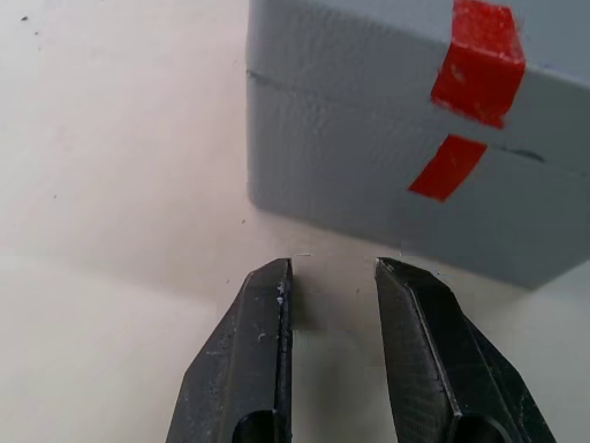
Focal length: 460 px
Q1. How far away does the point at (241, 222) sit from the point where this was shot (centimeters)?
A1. 10.9 centimeters.

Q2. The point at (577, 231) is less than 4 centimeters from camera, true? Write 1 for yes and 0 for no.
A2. 0

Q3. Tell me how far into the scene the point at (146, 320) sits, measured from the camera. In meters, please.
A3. 0.097 meters.

